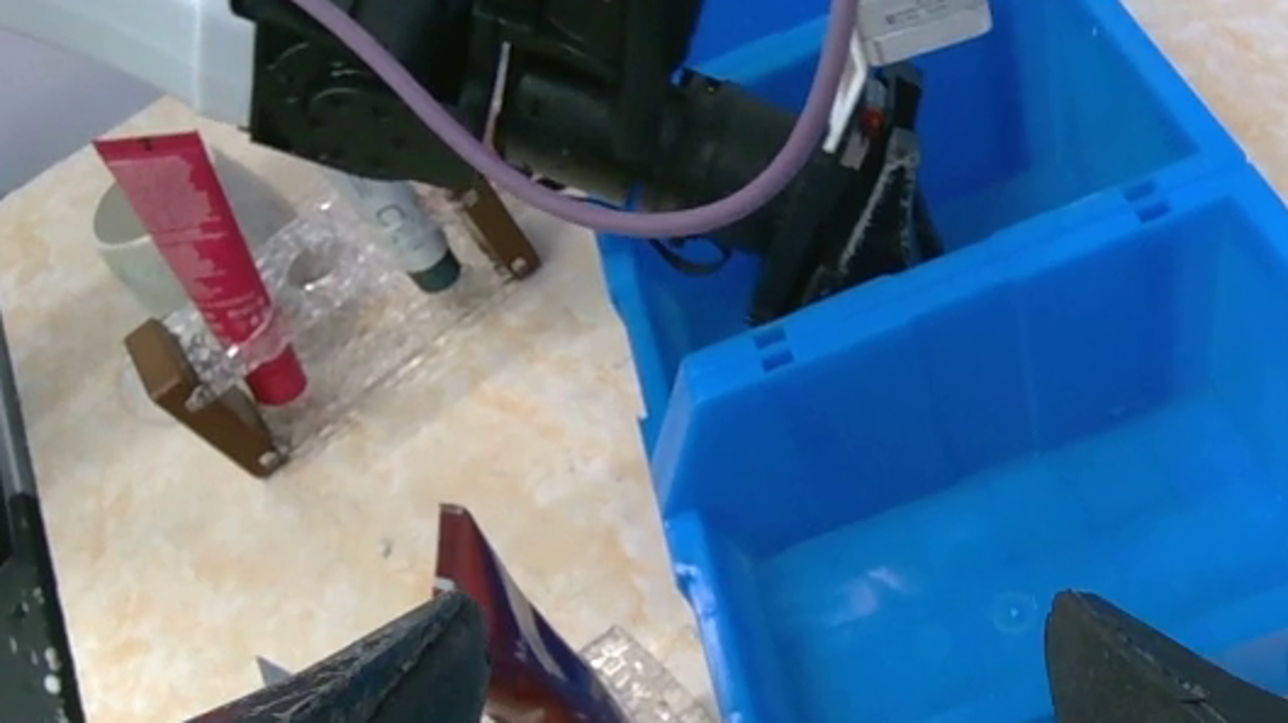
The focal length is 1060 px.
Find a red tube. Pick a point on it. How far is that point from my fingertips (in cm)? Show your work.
Where the fingertips would meet: at (771, 615), depth ≈ 14.9 cm
Red tube: at (164, 171), depth ≈ 45.7 cm
Forward = object depth - fingertip depth = 45.7 - 14.9 = 30.8 cm
Right of the fingertips ≈ -27.5 cm
Down from the fingertips ≈ -15.1 cm
Straight-line distance = sqrt(forward^2 + right^2 + down^2) = sqrt(30.8^2 + (-27.5)^2 + (-15.1)^2) = 44.0 cm
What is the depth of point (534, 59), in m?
0.330
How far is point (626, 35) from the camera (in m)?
0.319
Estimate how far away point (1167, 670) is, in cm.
11.0
